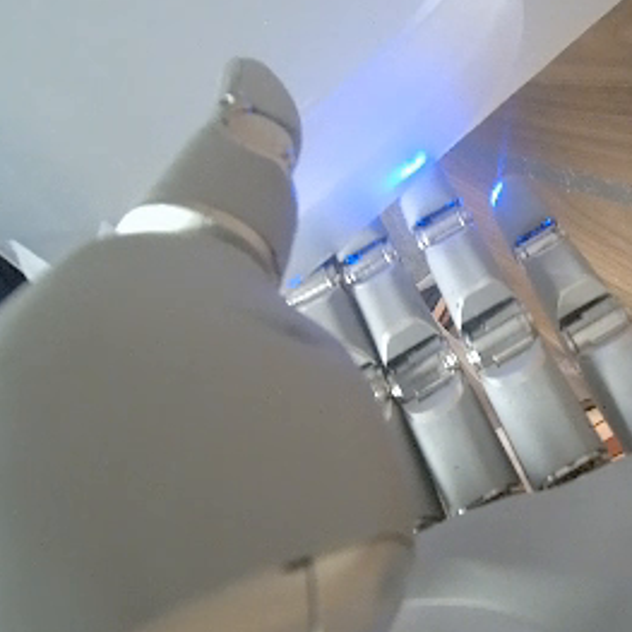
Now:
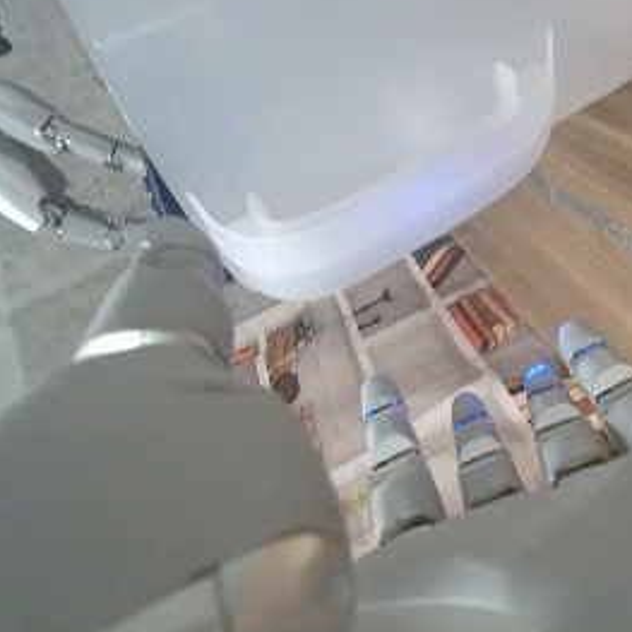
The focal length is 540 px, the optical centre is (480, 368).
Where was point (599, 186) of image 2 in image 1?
[628, 154]
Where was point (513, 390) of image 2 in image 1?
hidden
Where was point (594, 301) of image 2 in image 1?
out of view
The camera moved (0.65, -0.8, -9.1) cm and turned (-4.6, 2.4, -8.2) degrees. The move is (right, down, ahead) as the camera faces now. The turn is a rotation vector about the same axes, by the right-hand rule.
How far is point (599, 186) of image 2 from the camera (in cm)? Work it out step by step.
Same point in image 1: (628, 154)
Lens distortion: small, but non-square pixels can throw off triangulation
Estimated depth ~ 44.7 cm
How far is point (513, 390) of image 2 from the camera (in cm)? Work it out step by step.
Same point in image 1: hidden, so can't triangulate
Estimated depth ~ 72.9 cm
